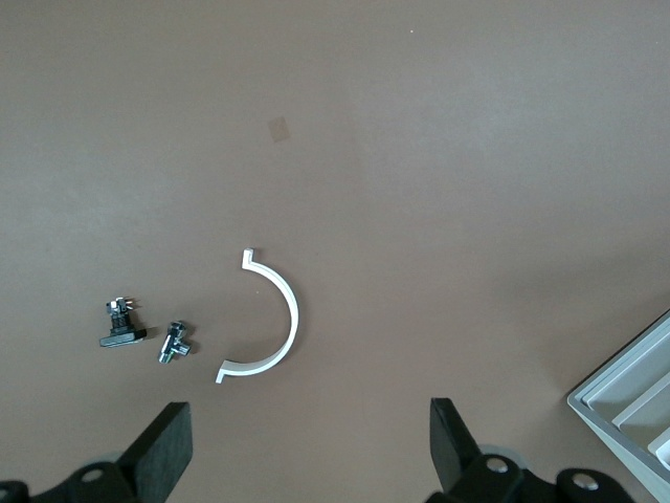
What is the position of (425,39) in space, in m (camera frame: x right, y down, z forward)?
(0.114, -0.284, 0.527)

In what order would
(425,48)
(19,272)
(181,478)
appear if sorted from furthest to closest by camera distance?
(181,478) → (19,272) → (425,48)

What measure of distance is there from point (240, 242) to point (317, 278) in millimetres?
118

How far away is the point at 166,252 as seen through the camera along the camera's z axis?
563 mm

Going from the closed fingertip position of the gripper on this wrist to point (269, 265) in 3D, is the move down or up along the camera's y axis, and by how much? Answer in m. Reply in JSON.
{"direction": "up", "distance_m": 0.049}

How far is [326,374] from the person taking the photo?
0.589m

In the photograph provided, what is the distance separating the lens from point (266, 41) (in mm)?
527

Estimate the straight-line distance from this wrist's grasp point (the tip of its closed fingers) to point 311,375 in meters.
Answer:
0.440

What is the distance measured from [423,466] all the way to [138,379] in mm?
442

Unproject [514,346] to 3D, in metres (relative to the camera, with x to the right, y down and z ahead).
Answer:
(0.254, 0.130, 0.583)

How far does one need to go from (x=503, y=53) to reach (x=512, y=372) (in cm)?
44.1

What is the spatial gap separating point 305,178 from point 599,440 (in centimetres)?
58.1

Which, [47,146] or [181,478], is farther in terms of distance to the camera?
[181,478]

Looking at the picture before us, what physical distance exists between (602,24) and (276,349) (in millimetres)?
617

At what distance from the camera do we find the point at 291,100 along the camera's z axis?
53.7 centimetres

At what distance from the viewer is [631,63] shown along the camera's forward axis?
53.1cm

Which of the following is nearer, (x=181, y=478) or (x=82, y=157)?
(x=82, y=157)

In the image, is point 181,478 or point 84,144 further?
point 181,478

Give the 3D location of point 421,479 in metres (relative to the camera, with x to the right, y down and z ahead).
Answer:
(0.126, 0.338, 0.611)

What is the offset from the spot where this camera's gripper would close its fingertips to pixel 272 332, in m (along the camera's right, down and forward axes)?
(-0.083, 0.047, 0.415)

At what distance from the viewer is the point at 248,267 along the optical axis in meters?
0.547

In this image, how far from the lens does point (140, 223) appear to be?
558mm

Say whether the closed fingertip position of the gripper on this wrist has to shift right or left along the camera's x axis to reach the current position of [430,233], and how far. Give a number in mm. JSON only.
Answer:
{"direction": "right", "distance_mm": 138}

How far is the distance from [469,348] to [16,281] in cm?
65.1

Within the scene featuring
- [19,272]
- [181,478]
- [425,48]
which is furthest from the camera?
[181,478]

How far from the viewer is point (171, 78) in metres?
0.532

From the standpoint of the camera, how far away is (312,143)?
21.44 inches
